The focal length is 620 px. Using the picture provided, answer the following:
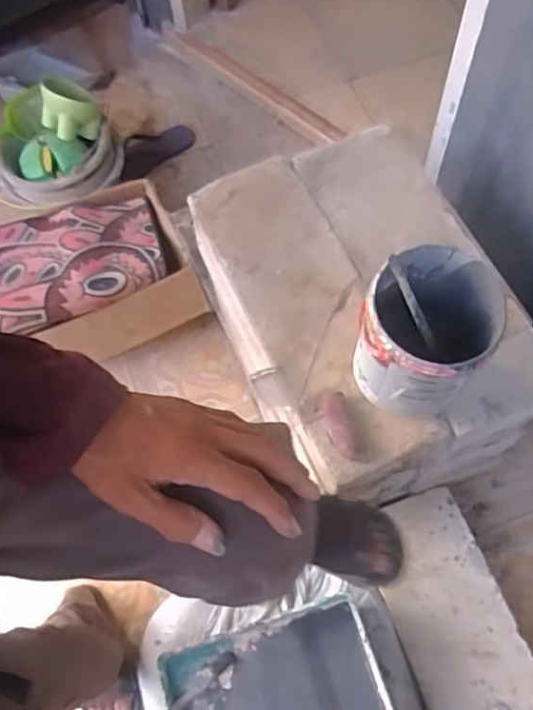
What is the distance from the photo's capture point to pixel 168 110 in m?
1.851

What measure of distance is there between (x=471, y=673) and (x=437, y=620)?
101 mm

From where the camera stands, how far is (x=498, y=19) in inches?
46.54

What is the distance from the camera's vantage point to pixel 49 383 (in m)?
0.365

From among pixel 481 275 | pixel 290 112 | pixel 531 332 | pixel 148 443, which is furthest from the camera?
pixel 290 112

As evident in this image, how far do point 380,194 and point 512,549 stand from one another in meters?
0.748

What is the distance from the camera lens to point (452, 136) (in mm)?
1434

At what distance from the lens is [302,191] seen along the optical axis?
3.766 feet

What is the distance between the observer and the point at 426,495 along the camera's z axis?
1180mm

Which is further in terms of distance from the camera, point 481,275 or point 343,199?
point 343,199

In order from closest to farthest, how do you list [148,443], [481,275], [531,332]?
[148,443]
[481,275]
[531,332]

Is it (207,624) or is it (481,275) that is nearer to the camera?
(481,275)

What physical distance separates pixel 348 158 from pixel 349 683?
3.069 ft

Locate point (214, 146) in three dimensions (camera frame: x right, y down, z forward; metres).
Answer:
(-0.146, -0.584, 1.790)

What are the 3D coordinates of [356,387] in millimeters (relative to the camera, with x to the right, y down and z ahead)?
(139, 52, 955)

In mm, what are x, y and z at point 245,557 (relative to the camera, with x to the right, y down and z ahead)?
(-13, 127, 380)

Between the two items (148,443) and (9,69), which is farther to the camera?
(9,69)

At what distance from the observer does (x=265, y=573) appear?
1.295 ft

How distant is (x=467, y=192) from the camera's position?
1432 mm

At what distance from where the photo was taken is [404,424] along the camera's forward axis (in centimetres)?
93.2

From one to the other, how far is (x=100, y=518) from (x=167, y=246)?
3.403 ft

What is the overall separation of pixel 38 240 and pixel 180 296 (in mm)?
328

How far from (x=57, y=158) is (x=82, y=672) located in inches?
42.63
